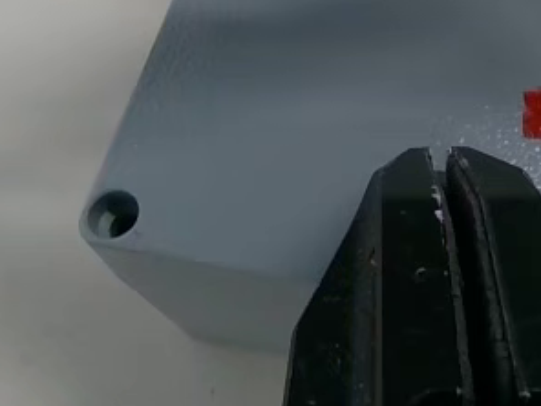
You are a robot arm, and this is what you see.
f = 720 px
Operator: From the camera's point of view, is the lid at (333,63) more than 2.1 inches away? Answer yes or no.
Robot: Yes.
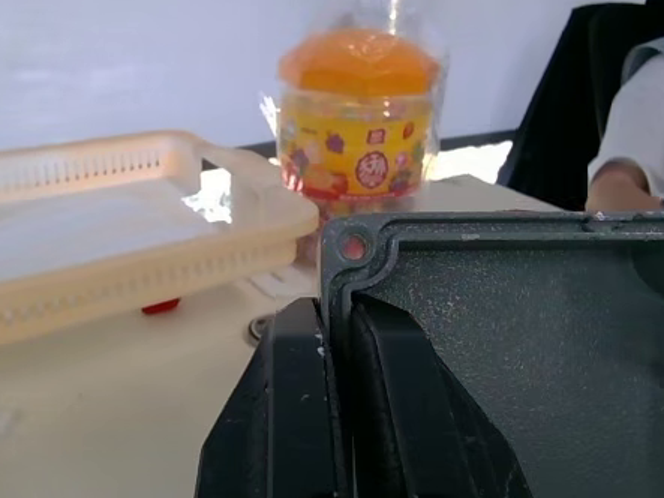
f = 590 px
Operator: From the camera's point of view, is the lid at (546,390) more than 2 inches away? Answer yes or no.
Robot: Yes.
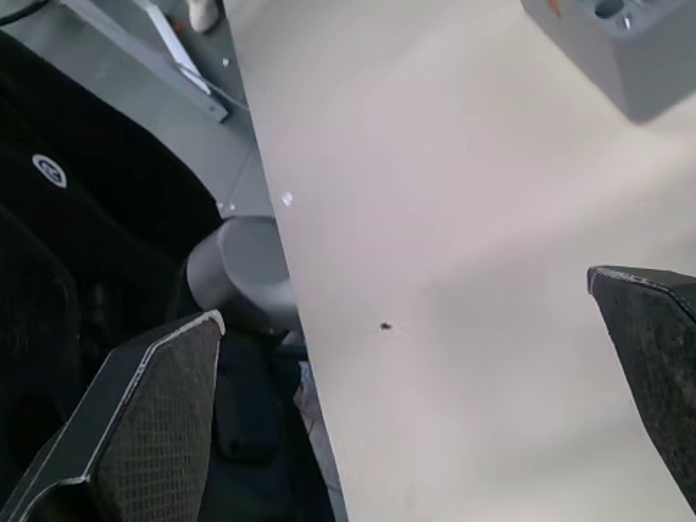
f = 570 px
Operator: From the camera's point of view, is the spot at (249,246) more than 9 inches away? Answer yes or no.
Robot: Yes.
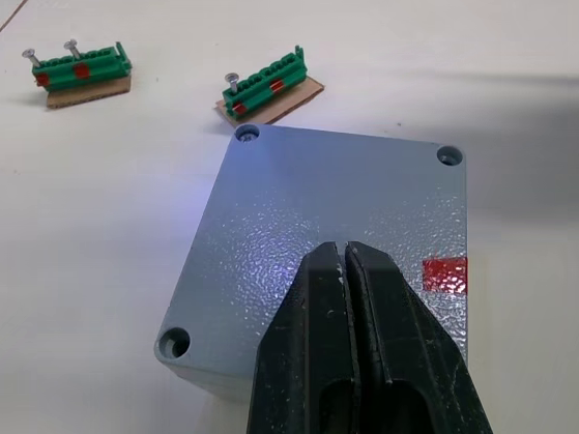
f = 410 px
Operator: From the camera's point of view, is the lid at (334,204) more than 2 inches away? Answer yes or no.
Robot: Yes.
